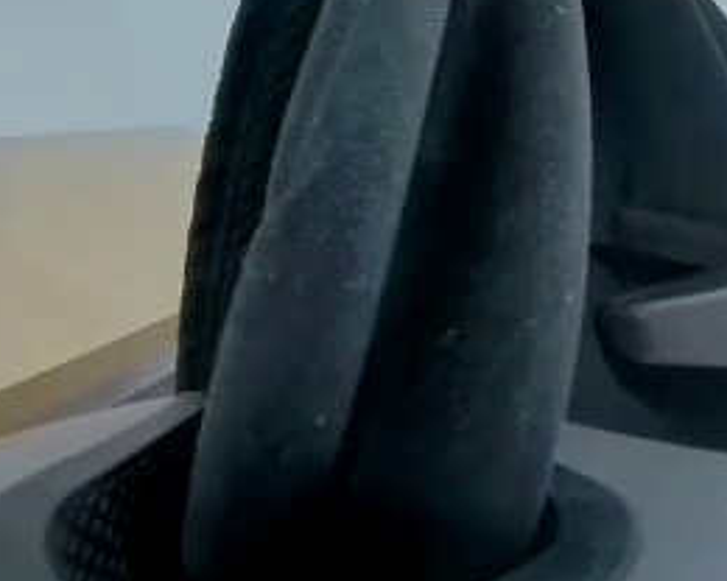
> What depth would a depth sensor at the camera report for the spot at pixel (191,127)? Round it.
From the viewpoint of this photo, the spot at pixel (191,127) is 1.34 m away.
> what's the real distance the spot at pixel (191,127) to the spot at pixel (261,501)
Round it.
The spot at pixel (191,127) and the spot at pixel (261,501) are 1.53 m apart.
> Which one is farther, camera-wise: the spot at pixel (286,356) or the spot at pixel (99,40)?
Of the spot at pixel (286,356) and the spot at pixel (99,40), the more distant from the viewpoint is the spot at pixel (99,40).
